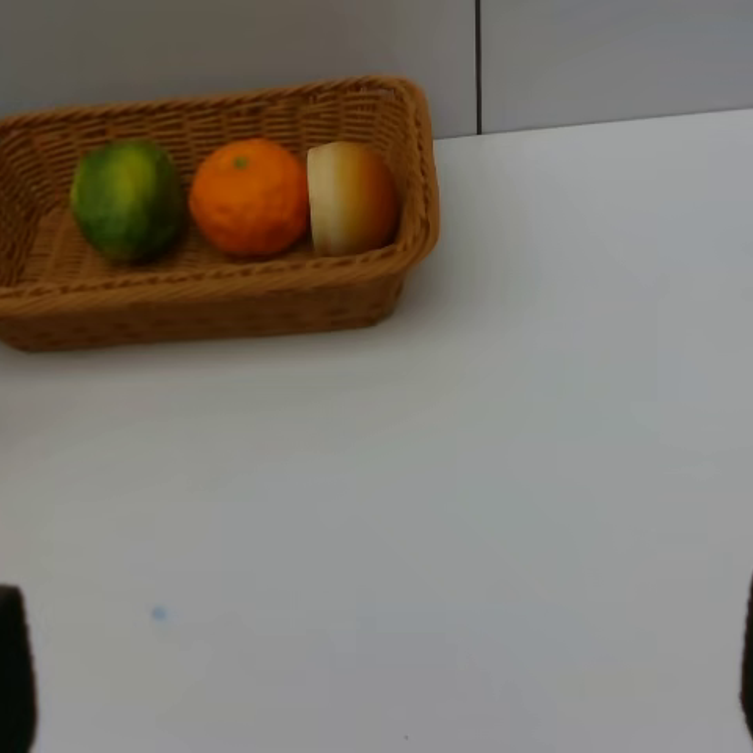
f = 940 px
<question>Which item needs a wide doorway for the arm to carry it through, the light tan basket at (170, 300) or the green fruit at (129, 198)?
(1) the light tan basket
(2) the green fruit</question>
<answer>1</answer>
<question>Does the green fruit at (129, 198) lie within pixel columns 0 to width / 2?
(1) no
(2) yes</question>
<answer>2</answer>
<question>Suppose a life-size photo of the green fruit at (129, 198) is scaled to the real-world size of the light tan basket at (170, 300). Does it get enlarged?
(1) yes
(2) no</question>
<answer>1</answer>
